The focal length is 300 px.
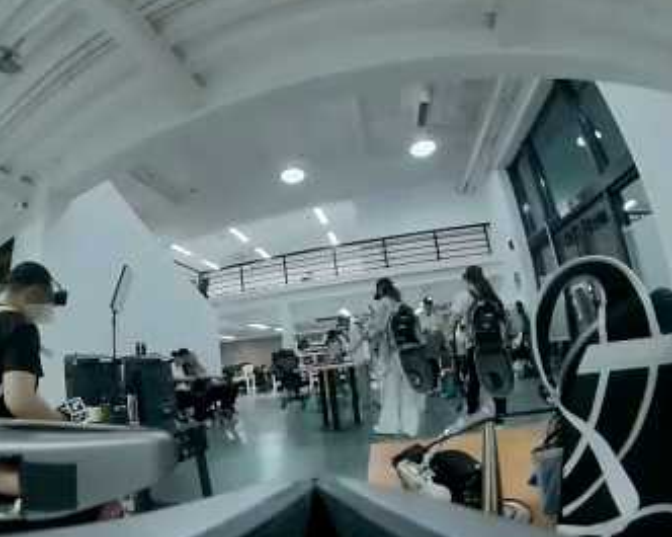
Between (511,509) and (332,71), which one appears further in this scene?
(332,71)

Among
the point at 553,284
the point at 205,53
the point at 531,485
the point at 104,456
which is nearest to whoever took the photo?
the point at 104,456

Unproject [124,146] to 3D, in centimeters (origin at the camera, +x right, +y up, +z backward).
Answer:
(-140.7, 88.9, -180.3)

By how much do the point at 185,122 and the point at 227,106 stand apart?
29.4cm

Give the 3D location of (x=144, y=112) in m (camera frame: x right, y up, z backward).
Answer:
(-1.252, 1.109, -1.799)

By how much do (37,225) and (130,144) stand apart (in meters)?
1.071

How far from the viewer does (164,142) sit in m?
1.874

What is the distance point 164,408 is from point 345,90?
3390mm

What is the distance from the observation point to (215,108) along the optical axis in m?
1.726

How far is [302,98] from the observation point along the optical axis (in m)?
1.795

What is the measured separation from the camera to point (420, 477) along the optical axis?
0.493 m

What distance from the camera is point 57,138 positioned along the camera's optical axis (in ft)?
5.780

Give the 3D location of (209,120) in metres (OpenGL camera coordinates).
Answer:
(-0.772, 0.958, -1.802)

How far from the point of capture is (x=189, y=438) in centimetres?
128.2

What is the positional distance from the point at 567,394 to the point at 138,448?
498 millimetres

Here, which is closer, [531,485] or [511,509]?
[511,509]

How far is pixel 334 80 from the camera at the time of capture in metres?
1.696

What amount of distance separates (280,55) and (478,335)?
8.034 feet

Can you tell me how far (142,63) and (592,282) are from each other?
225.5cm

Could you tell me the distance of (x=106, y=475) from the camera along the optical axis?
0.257 feet

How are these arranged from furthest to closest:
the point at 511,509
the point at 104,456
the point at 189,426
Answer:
1. the point at 189,426
2. the point at 511,509
3. the point at 104,456

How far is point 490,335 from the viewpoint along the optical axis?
2369 mm
